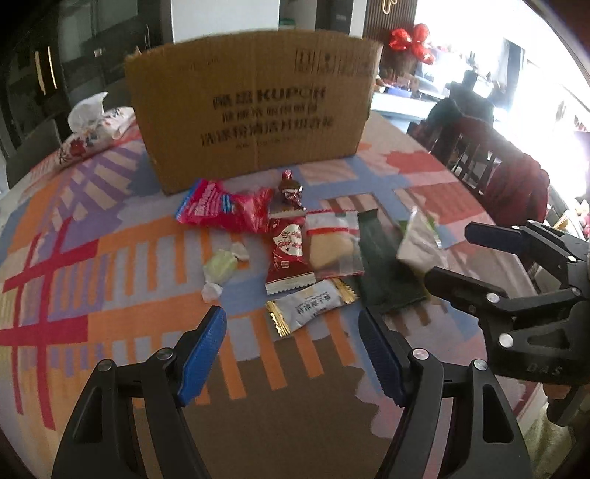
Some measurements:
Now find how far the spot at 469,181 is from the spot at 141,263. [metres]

I get 0.68 m.

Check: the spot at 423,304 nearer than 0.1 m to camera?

no

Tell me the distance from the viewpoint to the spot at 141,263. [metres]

Estimated at 0.16 m.

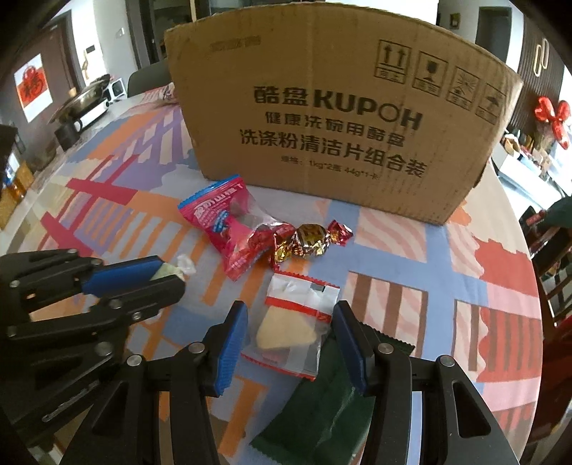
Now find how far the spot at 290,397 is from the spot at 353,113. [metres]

I get 0.17 m.

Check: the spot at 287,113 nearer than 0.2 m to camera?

yes

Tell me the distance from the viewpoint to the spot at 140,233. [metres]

Estimated at 0.17 m.

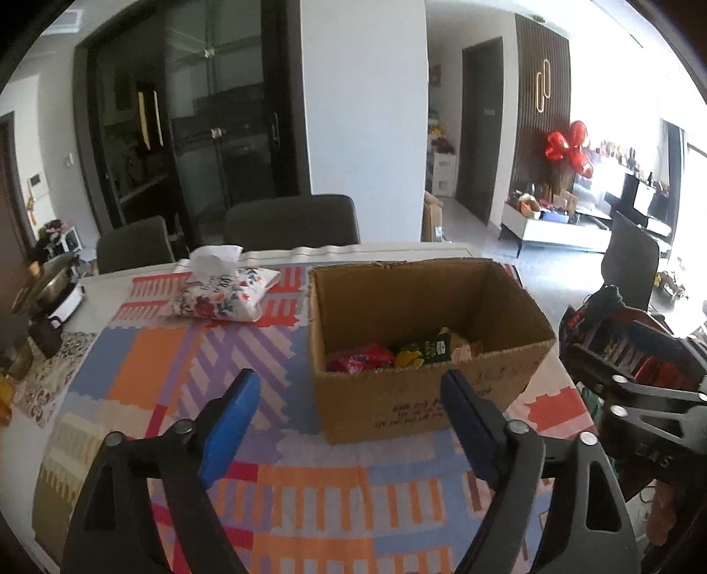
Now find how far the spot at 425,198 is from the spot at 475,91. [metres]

I get 2.21 m.

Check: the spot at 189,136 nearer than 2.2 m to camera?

yes

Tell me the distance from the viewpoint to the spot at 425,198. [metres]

Estimated at 1.48 m.

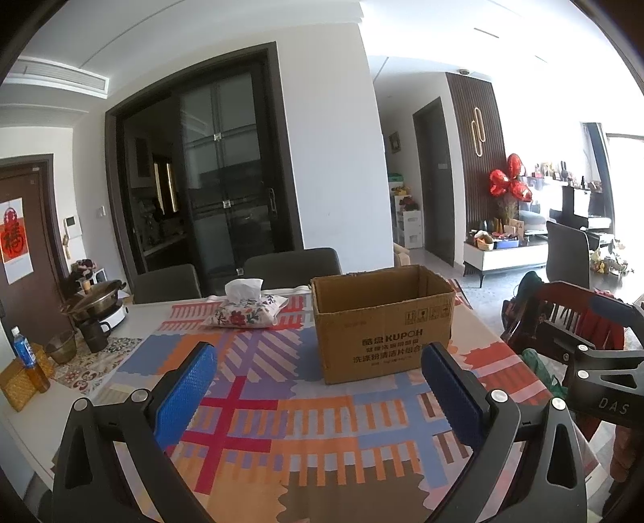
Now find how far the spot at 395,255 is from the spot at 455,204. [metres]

I get 1.45 m.

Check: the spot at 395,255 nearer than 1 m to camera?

no

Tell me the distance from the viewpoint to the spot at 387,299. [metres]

Estimated at 0.51 m.

